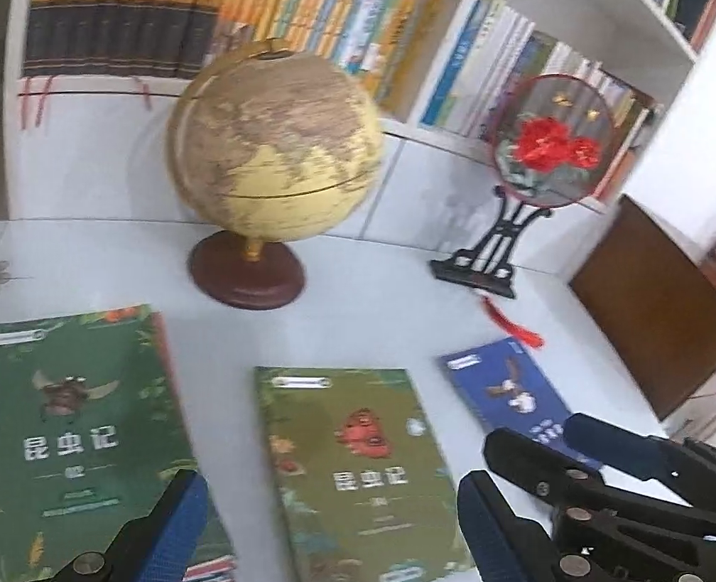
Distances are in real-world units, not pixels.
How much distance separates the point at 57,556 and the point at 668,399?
87.4cm

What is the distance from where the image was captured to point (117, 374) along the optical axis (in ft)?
0.931

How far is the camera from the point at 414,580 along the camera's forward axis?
0.938 feet

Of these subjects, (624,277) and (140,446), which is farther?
(624,277)

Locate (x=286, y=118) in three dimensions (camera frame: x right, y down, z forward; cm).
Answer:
(-5.3, -13.7, 32.2)

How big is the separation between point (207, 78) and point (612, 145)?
0.541m

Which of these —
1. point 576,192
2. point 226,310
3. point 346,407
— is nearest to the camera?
point 346,407

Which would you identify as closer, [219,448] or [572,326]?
[219,448]

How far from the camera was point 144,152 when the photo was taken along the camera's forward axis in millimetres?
461

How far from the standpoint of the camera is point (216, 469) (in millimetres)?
309

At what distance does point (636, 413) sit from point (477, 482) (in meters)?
0.697

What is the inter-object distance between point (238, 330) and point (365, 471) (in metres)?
0.191

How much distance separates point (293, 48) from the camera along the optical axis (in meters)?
0.355

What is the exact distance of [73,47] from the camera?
349mm

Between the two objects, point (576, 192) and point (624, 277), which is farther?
point (624, 277)

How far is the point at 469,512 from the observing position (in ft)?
0.310

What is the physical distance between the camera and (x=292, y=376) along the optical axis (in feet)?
1.326

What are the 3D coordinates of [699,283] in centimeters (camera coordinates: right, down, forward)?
(59.9, -4.3, 59.7)

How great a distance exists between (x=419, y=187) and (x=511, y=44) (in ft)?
0.891

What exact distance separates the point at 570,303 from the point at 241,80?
2.376ft

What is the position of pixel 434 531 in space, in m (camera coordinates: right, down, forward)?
(0.068, 0.201, 0.326)

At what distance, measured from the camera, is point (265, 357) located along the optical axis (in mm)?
419

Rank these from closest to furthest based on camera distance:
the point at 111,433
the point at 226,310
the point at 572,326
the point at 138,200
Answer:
the point at 111,433 → the point at 226,310 → the point at 138,200 → the point at 572,326
